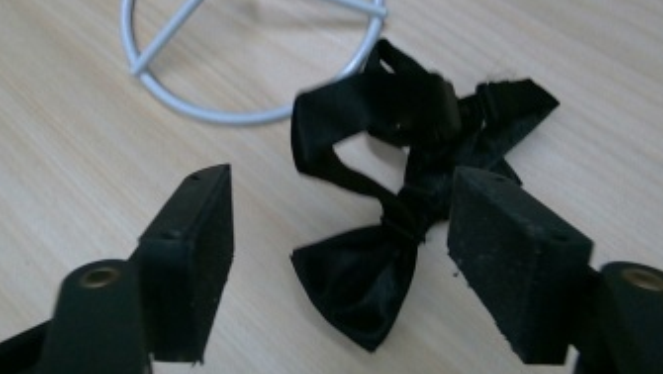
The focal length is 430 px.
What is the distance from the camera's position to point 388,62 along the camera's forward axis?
20.0 cm

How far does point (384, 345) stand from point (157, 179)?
0.12 metres

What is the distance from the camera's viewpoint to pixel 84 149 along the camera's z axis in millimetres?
201

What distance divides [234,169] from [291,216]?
0.04 meters

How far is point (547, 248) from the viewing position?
0.07 m

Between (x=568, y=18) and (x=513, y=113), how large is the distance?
6.4cm

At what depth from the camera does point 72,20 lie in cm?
21.8

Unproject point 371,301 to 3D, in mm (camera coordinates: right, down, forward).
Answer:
(15, 43, 165)

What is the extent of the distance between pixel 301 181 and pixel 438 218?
6.0 cm

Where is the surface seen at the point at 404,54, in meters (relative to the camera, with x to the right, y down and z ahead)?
(0.034, -0.062, 0.201)

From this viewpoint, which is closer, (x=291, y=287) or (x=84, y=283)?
(x=84, y=283)

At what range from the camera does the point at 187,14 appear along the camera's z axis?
7.54 inches

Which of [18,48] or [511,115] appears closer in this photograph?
[511,115]

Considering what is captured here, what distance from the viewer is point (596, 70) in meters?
0.20

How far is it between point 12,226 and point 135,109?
0.262 ft

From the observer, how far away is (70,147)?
0.663 feet

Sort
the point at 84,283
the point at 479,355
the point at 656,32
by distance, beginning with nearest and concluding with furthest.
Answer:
the point at 84,283 → the point at 479,355 → the point at 656,32

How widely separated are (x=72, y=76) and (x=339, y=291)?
0.568ft

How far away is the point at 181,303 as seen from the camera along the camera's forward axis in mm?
71

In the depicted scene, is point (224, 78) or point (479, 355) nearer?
point (479, 355)

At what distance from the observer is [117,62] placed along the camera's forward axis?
0.691 ft

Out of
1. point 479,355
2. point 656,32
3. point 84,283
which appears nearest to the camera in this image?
point 84,283

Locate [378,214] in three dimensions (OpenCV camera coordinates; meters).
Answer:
(0.020, 0.012, 0.187)
